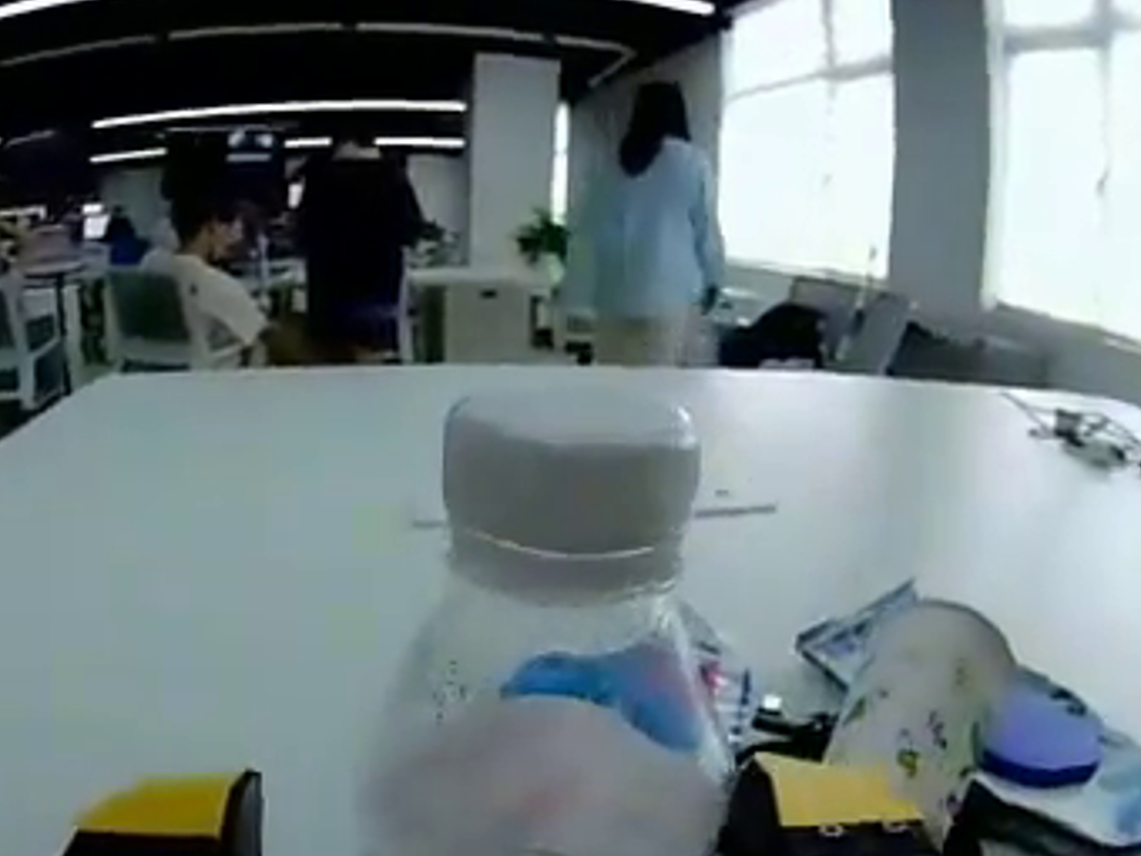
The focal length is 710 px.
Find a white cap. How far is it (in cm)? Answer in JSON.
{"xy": [565, 481], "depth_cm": 7.5}
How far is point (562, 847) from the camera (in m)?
0.08
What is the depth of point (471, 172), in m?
5.33
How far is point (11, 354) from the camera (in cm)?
233.2
